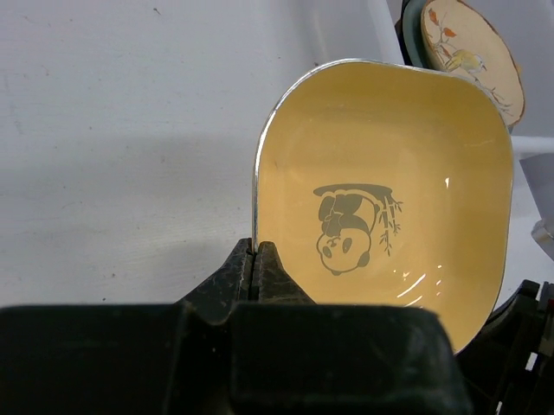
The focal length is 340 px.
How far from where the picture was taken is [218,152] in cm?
35.8

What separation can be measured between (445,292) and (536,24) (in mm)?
568

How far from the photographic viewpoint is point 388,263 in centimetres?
19.2

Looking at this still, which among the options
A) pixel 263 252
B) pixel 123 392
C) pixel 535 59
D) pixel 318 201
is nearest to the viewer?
pixel 123 392

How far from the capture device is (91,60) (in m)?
0.330

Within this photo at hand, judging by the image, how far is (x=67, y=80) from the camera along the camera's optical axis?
1.034ft

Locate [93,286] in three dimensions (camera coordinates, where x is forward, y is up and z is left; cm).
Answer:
(27.9, -6.3, 14.7)

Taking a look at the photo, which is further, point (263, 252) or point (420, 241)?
point (420, 241)

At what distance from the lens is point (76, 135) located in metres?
0.305

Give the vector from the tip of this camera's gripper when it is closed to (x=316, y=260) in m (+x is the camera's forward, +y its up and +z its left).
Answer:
(0.026, -0.009, -0.029)

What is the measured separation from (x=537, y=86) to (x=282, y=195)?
1.900ft

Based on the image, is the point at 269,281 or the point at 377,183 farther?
the point at 377,183

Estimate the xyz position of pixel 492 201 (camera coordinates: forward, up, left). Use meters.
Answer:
(0.183, 0.005, -0.121)

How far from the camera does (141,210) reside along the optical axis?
31.1 cm

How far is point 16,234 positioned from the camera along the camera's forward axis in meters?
0.267

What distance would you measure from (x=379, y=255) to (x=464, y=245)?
5.1 centimetres

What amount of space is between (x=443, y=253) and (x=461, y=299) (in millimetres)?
27

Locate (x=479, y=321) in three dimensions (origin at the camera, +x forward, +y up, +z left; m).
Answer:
(0.178, -0.058, -0.110)

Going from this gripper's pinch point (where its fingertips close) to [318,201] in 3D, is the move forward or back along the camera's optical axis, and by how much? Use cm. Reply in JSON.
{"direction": "forward", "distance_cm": 2.5}

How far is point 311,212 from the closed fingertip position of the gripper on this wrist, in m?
0.039

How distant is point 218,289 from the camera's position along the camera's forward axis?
9.1cm

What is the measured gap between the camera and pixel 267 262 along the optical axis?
11.4cm

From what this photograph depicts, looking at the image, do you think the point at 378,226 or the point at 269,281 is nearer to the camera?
the point at 269,281

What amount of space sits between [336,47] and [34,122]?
34.0cm

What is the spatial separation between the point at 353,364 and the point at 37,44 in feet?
1.307

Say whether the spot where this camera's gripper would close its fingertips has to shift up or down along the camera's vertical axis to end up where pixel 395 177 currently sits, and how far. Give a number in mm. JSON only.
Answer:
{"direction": "up", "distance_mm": 35}

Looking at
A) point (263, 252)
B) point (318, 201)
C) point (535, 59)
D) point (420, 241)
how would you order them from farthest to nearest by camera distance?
point (535, 59), point (420, 241), point (318, 201), point (263, 252)
